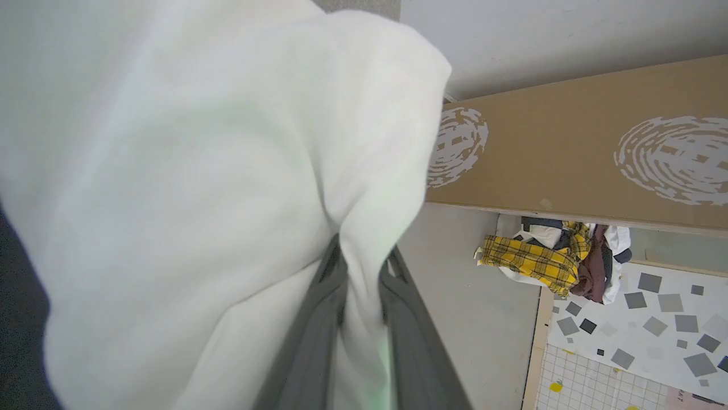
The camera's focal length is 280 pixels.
### Work out which of point (658, 84) and point (592, 49) is closer to the camera.
I'd say point (658, 84).

### How far from the camera would you say the brown cardboard panel at (568, 154) is? (Unit: m)
0.463 m from the camera.

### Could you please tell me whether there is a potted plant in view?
No, there is no potted plant in view.

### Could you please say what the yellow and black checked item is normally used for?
It looks like a piece of clothing, which is normally worn on the body.

### Nearer to camera: point (460, 15), or point (456, 186)?
Point (460, 15), by the look of it.

### Can you tell how far point (657, 85) is from the camera? (Unit: m)
It's about 0.386 m away.

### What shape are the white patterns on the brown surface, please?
Roughly round or oval

